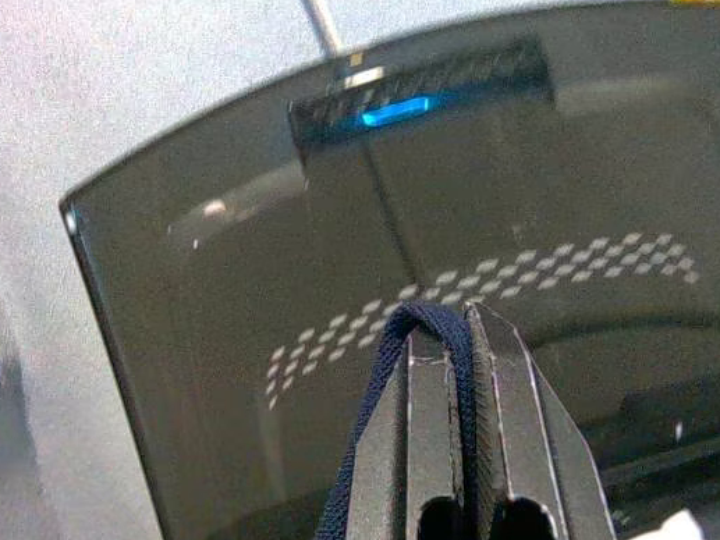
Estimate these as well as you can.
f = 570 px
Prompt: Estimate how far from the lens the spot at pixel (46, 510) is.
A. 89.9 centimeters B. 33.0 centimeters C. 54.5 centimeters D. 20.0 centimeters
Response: C

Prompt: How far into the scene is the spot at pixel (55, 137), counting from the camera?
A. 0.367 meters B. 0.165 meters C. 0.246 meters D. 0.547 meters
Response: D

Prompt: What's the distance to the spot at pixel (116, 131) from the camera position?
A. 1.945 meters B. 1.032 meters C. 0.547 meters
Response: C

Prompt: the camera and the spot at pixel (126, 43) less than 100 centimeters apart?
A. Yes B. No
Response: A

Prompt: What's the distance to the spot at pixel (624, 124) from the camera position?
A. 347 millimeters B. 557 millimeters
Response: A

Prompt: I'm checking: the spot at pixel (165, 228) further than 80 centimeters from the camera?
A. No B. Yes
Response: A

